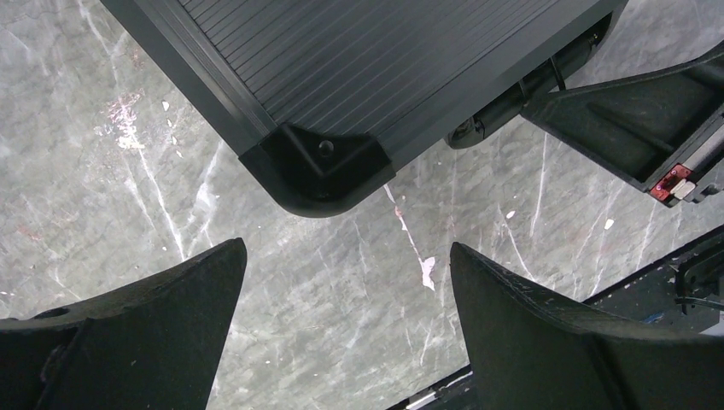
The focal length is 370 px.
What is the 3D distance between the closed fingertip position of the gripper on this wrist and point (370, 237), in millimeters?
134

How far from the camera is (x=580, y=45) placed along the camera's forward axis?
0.793 feet

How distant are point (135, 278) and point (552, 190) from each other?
1.070 feet

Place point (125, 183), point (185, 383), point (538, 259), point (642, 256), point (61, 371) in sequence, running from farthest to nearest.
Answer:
point (642, 256), point (538, 259), point (125, 183), point (185, 383), point (61, 371)

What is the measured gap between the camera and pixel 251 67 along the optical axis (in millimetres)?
131

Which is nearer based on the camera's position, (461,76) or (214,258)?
(214,258)

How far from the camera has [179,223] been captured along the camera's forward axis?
24.6 cm

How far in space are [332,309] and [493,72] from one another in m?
0.22

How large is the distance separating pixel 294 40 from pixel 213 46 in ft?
0.09

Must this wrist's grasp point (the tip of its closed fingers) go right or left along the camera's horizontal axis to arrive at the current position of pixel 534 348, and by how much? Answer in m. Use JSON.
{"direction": "right", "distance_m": 0.042}

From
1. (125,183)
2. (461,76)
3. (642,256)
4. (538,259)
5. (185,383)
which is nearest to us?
(185,383)

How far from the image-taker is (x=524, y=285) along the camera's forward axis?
0.10 m

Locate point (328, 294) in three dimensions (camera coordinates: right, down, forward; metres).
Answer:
(-0.026, 0.069, 0.292)

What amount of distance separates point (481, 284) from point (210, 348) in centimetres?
8.7

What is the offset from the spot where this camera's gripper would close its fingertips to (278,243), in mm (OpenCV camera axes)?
(-53, 9, 118)

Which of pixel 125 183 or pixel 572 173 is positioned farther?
pixel 572 173

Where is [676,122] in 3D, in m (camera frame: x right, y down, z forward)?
(0.163, -0.044, 0.188)

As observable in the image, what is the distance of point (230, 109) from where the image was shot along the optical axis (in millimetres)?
134

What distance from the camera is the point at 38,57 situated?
0.20m

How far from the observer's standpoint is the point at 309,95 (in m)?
0.14

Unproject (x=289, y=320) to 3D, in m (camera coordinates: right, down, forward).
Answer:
(-0.057, 0.090, 0.293)

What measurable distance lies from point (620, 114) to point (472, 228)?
131 mm

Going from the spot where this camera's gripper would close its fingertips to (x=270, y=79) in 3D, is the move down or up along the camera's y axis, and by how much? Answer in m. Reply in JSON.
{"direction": "up", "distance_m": 0.064}

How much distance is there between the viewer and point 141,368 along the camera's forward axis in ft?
0.26

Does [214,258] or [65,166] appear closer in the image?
[214,258]

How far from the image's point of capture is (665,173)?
19.2cm

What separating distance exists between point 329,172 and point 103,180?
16.7 centimetres
